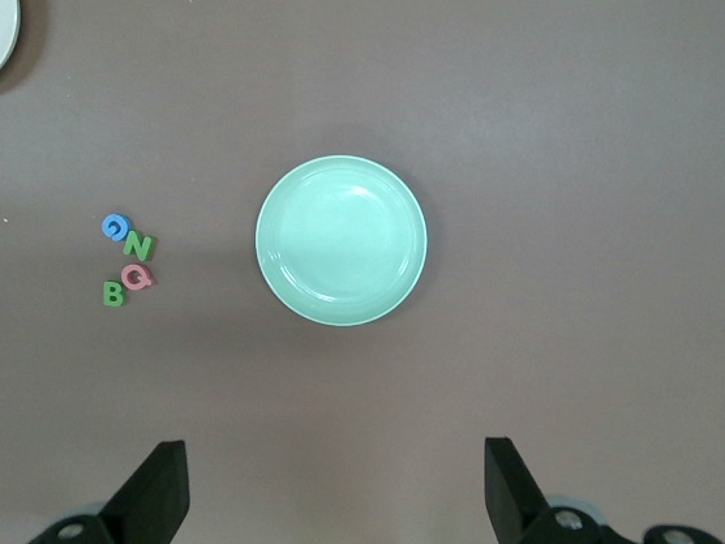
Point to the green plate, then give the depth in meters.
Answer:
(340, 239), 0.605 meters

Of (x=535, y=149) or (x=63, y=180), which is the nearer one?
(x=535, y=149)

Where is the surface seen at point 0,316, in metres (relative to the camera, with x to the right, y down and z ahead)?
(-0.467, 0.057, 0.652)

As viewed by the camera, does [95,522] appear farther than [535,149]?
No

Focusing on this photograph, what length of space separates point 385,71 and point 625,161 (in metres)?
0.295

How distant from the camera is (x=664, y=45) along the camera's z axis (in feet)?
1.796

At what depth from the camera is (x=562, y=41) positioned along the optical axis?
0.553 m

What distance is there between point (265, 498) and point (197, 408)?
152mm

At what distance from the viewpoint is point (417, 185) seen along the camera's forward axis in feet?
1.940

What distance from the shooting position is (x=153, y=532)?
0.414 feet

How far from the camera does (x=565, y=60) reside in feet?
1.826

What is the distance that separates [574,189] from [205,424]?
54.6 centimetres

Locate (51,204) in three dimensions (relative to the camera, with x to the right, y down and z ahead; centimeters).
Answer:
(-38.3, -8.4, 62.1)

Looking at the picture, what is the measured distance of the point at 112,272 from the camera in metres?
0.632

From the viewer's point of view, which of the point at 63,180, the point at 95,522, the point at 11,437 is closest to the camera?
the point at 95,522

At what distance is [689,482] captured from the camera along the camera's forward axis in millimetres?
637

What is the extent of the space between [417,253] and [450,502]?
33.6 centimetres

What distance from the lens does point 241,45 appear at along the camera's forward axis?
22.63 inches
